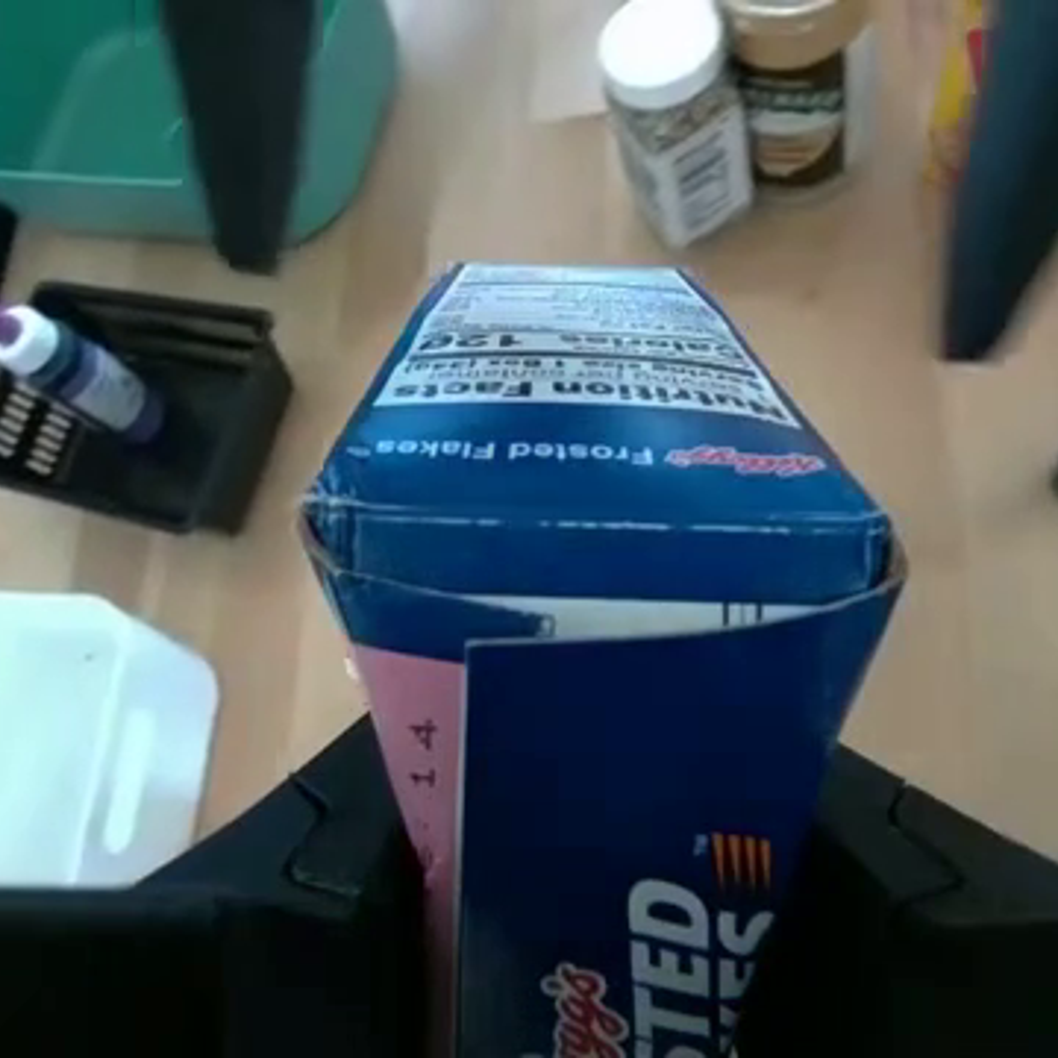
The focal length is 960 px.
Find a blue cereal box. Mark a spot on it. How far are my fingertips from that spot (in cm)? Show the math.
Where the fingertips would meet: pixel (561, 705), depth ≈ 11.0 cm
Blue cereal box: pixel (598, 636), depth ≈ 6.2 cm
Ahead = object depth - fingertip depth = 6.2 - 11.0 = -4.8 cm
Right of the fingertips ≈ -0.2 cm
Down from the fingertips ≈ -1.3 cm
Total distance = √(ahead² + right² + down²) = √((-4.8)² + (-0.2)² + (-1.3)²) = 5.0 cm
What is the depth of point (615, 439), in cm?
7.1
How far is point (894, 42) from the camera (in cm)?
44.4
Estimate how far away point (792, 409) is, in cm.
7.9
